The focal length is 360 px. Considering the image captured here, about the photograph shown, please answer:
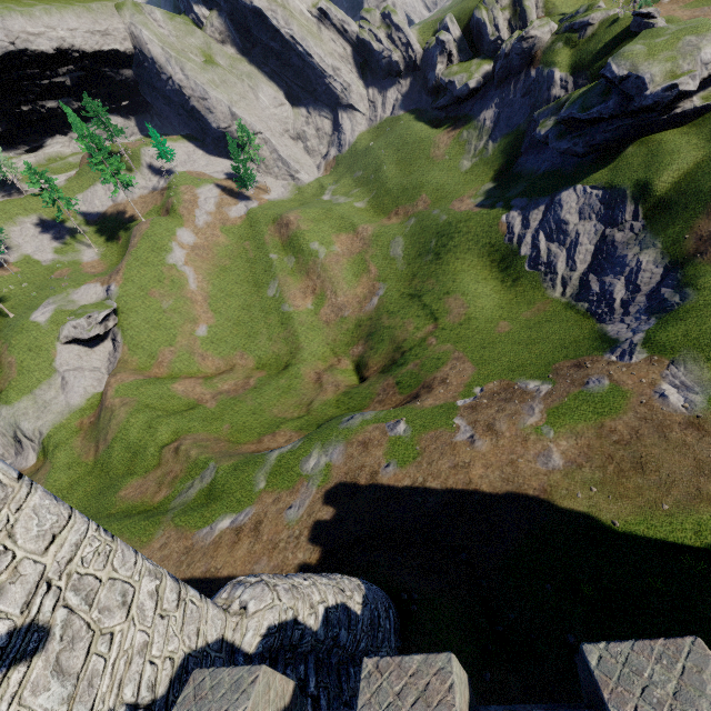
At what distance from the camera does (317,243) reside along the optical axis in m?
53.6

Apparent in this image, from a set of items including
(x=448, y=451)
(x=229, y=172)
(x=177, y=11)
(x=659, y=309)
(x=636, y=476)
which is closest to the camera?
(x=636, y=476)

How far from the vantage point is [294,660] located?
376 inches

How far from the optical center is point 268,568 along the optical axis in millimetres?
20906

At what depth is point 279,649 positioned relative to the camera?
30.2 ft

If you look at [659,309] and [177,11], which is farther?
[177,11]

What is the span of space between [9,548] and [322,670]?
9.06 metres

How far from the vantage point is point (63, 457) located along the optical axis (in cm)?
3728

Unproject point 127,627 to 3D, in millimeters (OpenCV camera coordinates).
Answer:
(-4004, 4763, 6234)

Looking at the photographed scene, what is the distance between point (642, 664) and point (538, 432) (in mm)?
19194

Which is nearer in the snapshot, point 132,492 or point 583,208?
point 132,492

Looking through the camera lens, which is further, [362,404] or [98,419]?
[98,419]

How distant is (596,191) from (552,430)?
1077 inches

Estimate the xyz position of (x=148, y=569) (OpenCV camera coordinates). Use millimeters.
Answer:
(-4187, 4321, 7184)

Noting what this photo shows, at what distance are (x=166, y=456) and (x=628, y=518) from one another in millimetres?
34558

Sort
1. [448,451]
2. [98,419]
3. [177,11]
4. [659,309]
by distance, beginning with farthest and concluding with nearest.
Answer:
[177,11]
[98,419]
[659,309]
[448,451]

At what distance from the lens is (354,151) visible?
2689 inches

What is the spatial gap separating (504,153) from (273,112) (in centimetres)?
4541

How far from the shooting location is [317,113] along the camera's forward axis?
233ft

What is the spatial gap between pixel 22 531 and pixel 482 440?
21.9 m

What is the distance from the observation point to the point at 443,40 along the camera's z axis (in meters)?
57.8

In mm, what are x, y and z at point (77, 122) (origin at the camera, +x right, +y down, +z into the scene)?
(-38602, -32284, 49312)

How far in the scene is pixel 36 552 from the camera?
5.34 m
